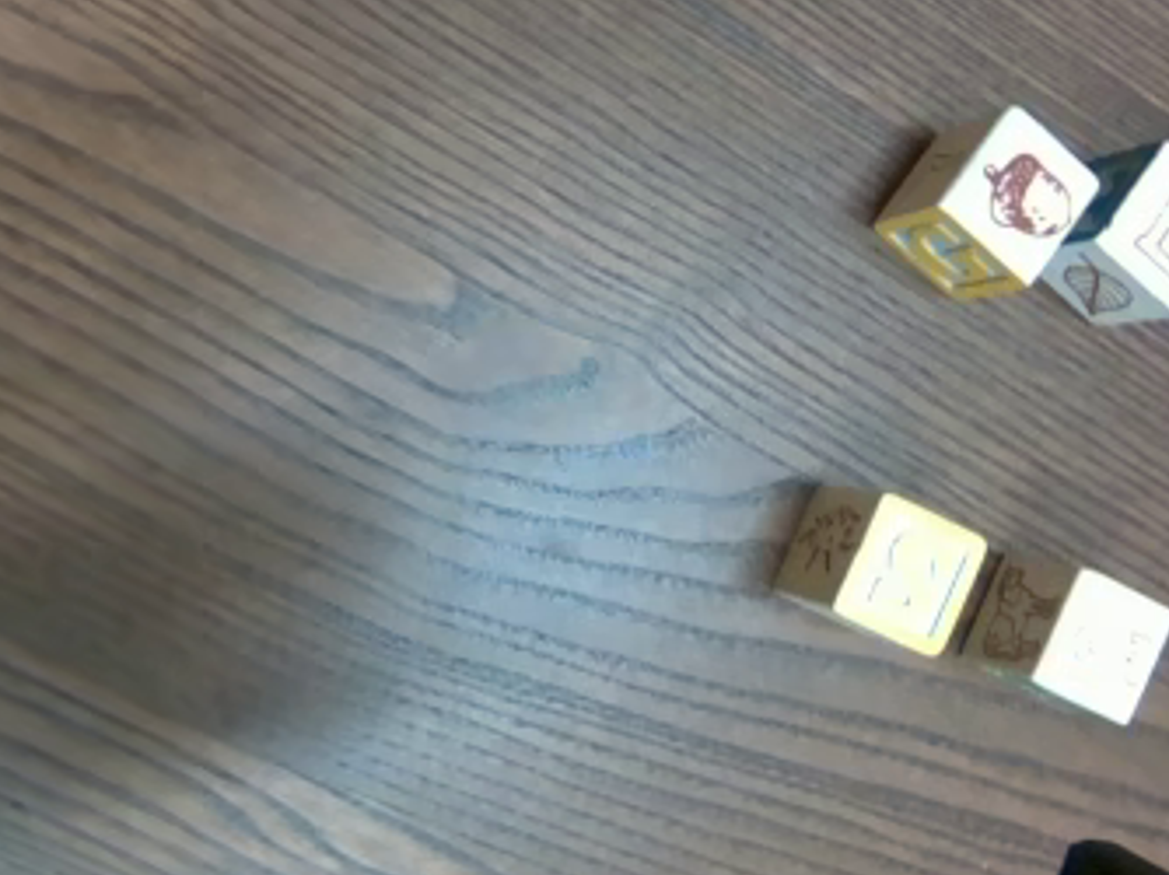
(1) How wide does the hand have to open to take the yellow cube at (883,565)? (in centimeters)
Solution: Around 4.1 cm, I'd say.
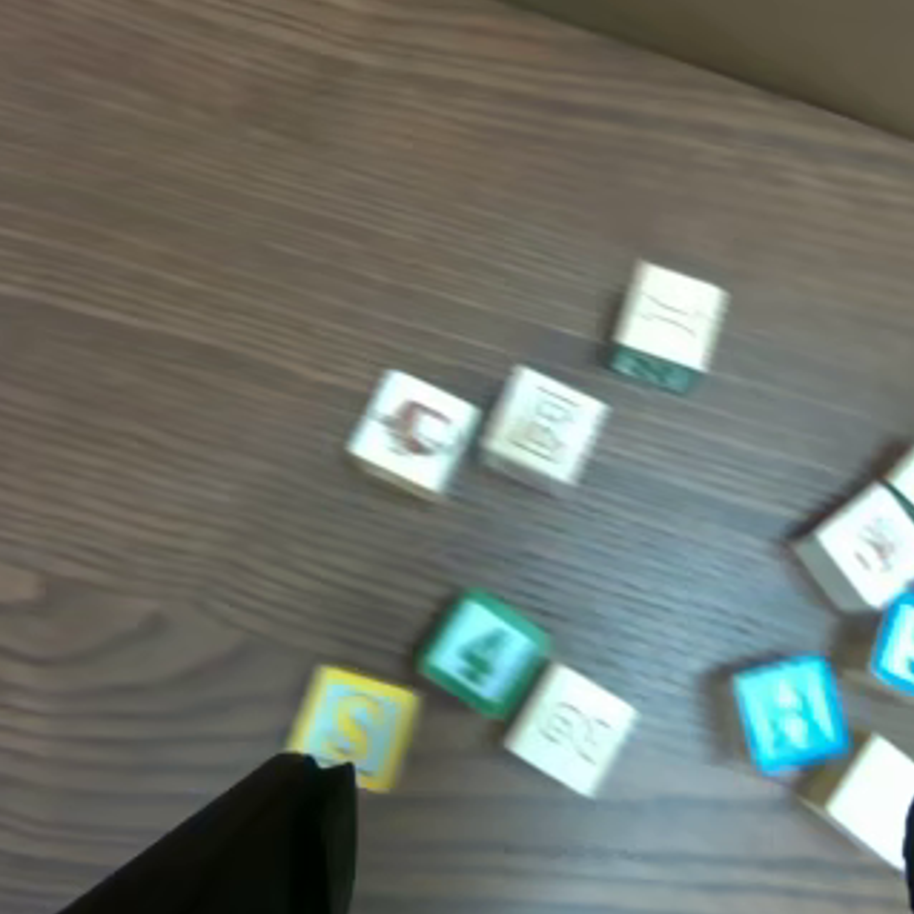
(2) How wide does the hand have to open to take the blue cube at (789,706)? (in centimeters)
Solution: Around 3.2 cm, I'd say.
